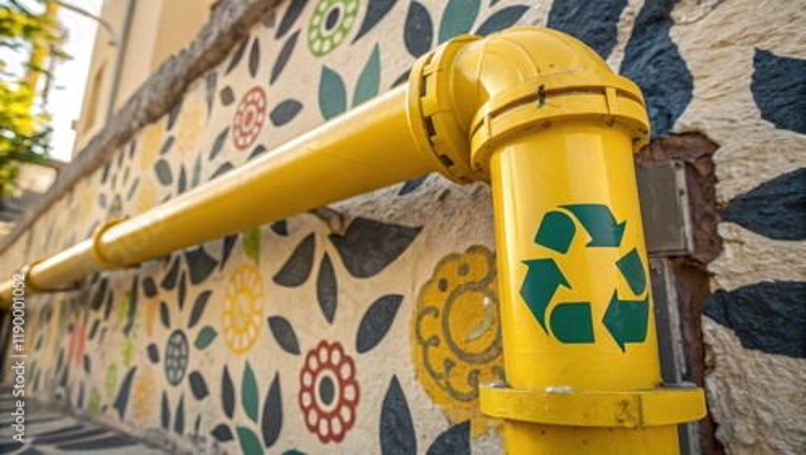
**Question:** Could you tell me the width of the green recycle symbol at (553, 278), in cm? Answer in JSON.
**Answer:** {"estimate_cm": 14.9}

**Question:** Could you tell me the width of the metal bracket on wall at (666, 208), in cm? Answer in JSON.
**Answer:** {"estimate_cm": 5.6}

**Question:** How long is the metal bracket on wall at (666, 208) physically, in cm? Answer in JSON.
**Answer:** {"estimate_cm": 11.4}

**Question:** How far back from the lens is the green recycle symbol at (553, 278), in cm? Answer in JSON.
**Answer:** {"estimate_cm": 55.5}

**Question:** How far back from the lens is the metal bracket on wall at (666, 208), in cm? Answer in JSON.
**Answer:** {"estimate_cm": 71.1}

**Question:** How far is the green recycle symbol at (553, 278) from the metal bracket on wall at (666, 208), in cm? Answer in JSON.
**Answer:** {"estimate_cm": 24.9}

